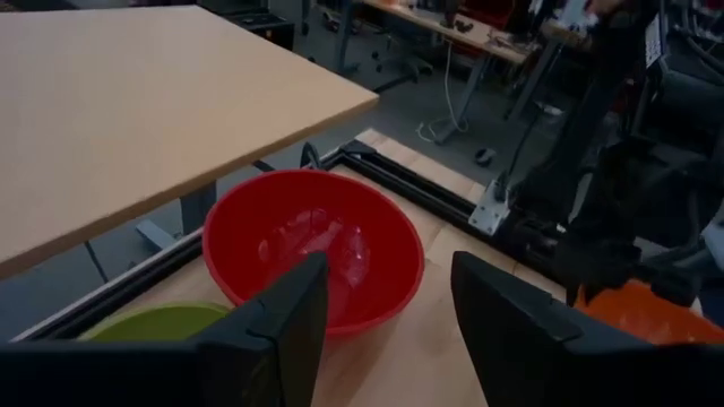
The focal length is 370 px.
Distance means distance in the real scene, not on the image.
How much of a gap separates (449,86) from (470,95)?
2.864ft

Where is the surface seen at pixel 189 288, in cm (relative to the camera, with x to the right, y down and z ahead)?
(-22.2, 10.3, 46.1)

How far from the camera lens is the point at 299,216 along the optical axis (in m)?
0.51

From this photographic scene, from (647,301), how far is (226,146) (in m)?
0.69

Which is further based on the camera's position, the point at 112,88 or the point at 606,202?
the point at 112,88

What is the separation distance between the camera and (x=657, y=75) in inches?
13.06

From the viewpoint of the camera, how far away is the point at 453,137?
9.663 feet

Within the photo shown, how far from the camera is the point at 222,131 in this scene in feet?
2.21

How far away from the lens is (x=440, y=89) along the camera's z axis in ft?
12.12

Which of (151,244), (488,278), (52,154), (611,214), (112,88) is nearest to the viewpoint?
(488,278)

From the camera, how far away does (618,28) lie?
0.48 meters

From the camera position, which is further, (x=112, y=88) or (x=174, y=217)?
(x=174, y=217)

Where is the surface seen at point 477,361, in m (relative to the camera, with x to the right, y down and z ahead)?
(0.028, 0.037, 0.089)

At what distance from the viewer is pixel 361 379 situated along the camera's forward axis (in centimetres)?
42.6

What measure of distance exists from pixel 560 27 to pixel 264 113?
6.874ft

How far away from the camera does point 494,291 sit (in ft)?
0.26

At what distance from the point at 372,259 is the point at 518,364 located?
1.445ft
